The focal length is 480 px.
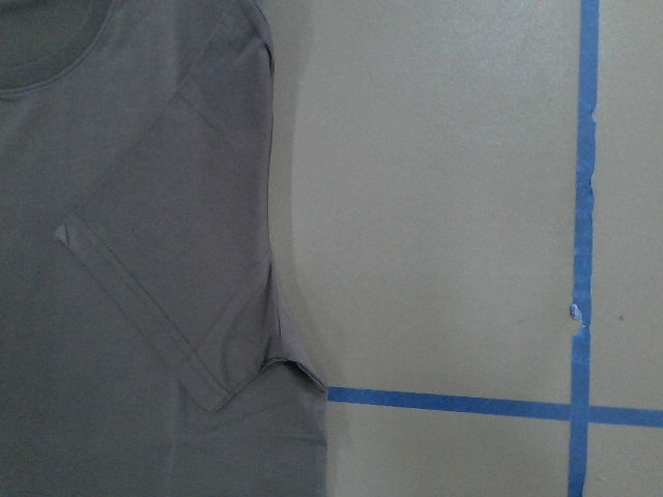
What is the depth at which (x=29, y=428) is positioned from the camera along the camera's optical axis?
354mm

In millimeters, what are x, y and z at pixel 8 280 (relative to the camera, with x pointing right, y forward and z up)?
(-243, 358, -25)

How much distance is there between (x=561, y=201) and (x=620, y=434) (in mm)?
139

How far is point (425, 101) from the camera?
0.980ft

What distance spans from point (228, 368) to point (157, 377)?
53mm

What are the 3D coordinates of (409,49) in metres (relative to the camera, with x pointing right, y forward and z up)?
(0.048, 0.301, 0.124)

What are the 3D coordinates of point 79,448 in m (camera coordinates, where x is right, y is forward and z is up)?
(-0.183, 0.345, -0.146)

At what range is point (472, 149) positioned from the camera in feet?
0.96

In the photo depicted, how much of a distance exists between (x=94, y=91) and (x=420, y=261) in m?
0.26

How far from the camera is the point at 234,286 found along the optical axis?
12.58 inches

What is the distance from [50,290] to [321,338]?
20.6 centimetres

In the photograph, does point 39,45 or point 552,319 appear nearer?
point 552,319

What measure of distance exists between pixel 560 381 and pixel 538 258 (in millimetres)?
74

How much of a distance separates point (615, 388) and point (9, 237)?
423 millimetres

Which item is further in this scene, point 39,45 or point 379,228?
point 39,45

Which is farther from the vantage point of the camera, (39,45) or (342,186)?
(39,45)

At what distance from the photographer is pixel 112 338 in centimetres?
34.0

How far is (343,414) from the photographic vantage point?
0.31 m

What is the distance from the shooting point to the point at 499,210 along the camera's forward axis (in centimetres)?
28.9

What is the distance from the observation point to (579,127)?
280mm

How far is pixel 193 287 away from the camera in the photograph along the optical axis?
0.33m
